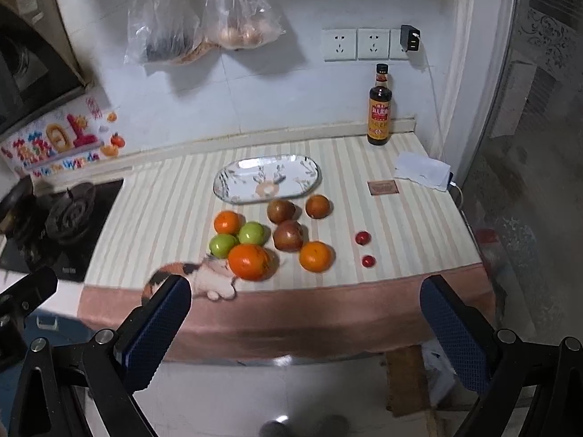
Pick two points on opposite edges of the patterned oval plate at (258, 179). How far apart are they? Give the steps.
True span ≈ 27.7 cm
Opposite edges: (213, 185), (319, 171)
Span in pixels = √((319 - 213)² + (185 - 171)²) = 107 px
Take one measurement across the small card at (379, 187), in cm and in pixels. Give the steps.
True span ≈ 7.4 cm
Opposite edges: (368, 188), (397, 186)
Span in pixels = √((397 - 368)² + (188 - 186)²) = 29 px
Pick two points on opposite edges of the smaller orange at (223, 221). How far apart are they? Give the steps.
True span ≈ 6.3 cm
Opposite edges: (213, 220), (241, 224)
Span in pixels = √((241 - 213)² + (224 - 220)²) = 28 px
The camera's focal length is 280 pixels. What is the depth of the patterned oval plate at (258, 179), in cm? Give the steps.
Distance from the camera = focal length · true span / span in pixels = 280 · 27.7 / 107 = 72.5 cm
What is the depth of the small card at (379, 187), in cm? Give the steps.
Distance from the camera = focal length · true span / span in pixels = 280 · 7.4 / 29 = 71.4 cm
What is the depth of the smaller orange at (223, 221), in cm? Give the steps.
Distance from the camera = focal length · true span / span in pixels = 280 · 6.3 / 28 = 63.0 cm
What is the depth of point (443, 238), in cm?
56.3
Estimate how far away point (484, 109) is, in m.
0.590
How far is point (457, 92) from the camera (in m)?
0.583
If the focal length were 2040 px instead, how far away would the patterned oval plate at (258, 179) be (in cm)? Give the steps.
Distance from the camera = focal length · true span / span in pixels = 2040 · 27.7 / 107 = 528.1 cm
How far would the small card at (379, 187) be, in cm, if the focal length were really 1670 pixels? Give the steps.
Distance from the camera = focal length · true span / span in pixels = 1670 · 7.4 / 29 = 426.1 cm
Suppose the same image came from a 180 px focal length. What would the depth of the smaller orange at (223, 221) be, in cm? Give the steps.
Distance from the camera = focal length · true span / span in pixels = 180 · 6.3 / 28 = 40.5 cm
